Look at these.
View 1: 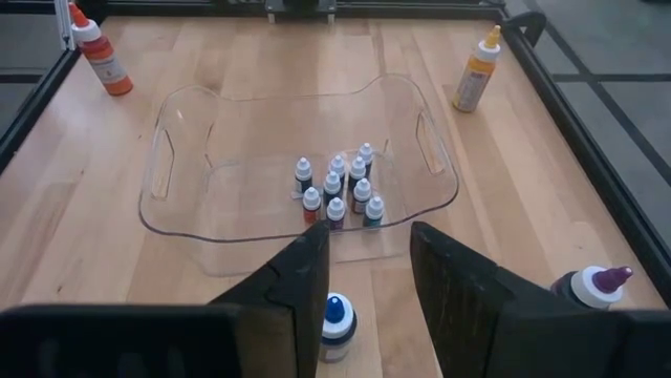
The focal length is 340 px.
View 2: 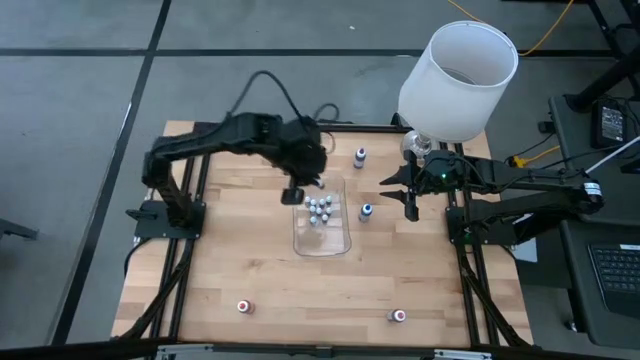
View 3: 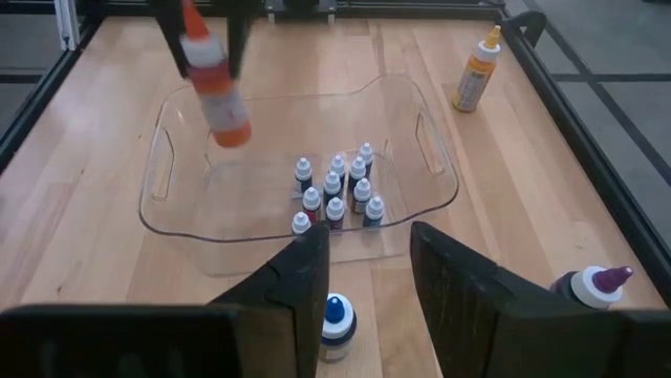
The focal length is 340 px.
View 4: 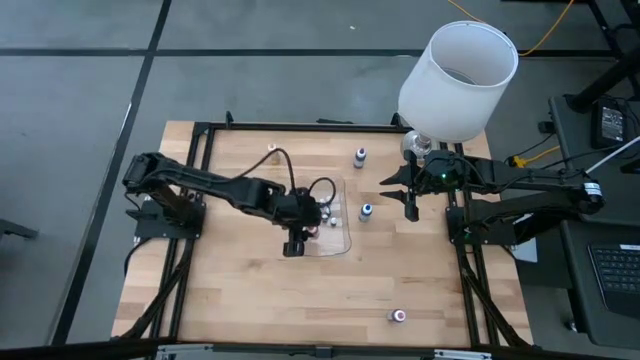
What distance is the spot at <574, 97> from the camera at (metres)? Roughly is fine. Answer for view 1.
2.01 m
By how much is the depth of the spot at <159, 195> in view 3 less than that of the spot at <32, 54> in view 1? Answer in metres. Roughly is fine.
1.64 m
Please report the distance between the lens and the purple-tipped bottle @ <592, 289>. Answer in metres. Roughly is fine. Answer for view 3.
0.25 m
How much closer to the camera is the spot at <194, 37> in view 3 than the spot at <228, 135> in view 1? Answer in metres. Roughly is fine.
0.20 m
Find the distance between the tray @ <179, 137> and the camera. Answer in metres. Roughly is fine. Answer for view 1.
0.38 m
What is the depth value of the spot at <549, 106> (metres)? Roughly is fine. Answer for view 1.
0.51 m
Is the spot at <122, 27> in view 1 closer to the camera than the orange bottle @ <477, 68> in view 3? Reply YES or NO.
NO
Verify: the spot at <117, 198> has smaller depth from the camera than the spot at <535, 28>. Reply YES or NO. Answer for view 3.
YES
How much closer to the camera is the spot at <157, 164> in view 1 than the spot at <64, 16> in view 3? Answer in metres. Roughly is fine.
0.23 m
